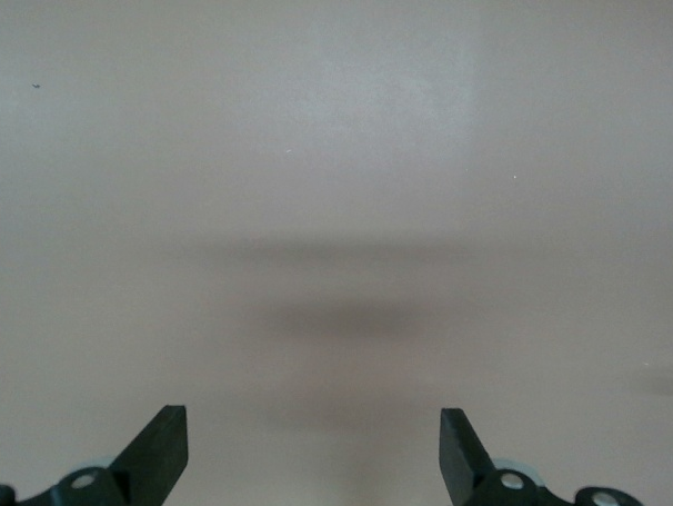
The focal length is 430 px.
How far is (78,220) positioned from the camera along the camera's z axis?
0.56 m

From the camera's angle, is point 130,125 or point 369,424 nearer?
point 130,125

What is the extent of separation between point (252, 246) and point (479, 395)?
14.40 inches

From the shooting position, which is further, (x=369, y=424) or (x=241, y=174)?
(x=369, y=424)

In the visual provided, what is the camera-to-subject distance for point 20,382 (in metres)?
0.61

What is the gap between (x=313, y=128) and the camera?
522 millimetres

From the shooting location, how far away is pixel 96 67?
520mm

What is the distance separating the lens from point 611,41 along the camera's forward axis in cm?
48.4

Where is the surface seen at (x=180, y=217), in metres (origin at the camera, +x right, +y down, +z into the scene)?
(-0.200, -0.046, 0.554)

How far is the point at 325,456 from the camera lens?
2.009 feet

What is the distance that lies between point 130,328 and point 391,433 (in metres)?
0.39

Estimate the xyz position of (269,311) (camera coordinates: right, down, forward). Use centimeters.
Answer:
(-8.9, 7.8, 57.4)

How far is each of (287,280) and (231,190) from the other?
13.5cm

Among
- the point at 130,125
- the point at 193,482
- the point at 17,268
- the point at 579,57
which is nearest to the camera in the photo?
the point at 579,57

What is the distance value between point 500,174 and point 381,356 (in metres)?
0.28

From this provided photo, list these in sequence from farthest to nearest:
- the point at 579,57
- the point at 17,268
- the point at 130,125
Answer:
the point at 17,268, the point at 130,125, the point at 579,57

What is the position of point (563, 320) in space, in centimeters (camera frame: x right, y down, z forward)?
(29.8, 8.9, 55.6)

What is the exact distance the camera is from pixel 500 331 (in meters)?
0.56

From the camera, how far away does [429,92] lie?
1.660ft

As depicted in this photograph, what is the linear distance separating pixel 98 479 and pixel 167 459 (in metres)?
0.03

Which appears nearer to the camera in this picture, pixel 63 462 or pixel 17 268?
pixel 17 268

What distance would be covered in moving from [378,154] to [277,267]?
19.3 cm

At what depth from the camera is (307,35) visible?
1.640 ft
